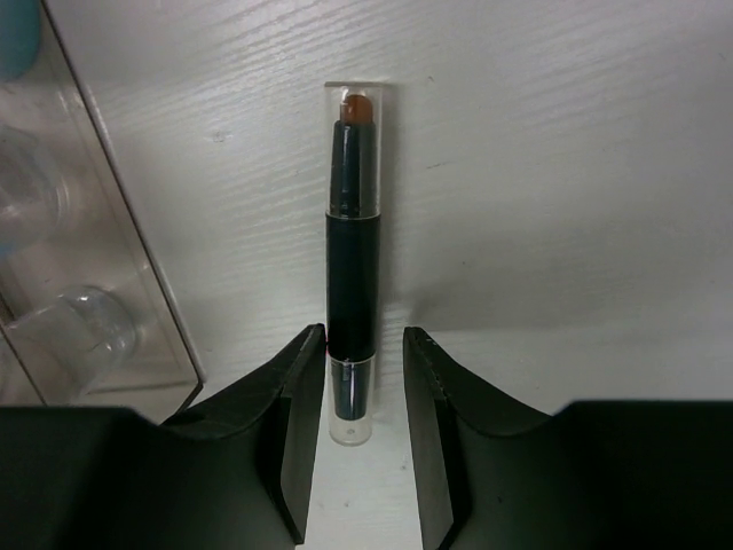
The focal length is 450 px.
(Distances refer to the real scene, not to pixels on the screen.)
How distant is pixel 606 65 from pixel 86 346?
0.646 ft

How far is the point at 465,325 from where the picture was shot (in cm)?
15.0

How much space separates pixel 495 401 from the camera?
0.08 meters

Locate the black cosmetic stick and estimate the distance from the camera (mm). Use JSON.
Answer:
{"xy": [349, 262], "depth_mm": 134}

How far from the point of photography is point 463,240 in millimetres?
139

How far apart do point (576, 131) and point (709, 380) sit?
0.09m

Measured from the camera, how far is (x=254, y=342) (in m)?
0.17

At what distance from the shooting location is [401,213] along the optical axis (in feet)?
0.46

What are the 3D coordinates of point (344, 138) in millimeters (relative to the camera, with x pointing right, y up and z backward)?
(-5, 37, -123)

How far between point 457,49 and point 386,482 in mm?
160

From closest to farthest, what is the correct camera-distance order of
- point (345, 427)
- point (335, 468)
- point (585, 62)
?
point (585, 62) → point (345, 427) → point (335, 468)

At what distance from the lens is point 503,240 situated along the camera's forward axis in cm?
13.7

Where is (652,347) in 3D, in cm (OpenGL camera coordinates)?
(9.1, -2.3, -14.0)

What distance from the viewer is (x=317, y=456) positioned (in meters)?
0.19

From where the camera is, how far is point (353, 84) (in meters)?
0.13

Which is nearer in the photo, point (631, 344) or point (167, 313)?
point (631, 344)

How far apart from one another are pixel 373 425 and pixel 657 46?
14.9 cm

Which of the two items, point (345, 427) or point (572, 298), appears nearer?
point (572, 298)
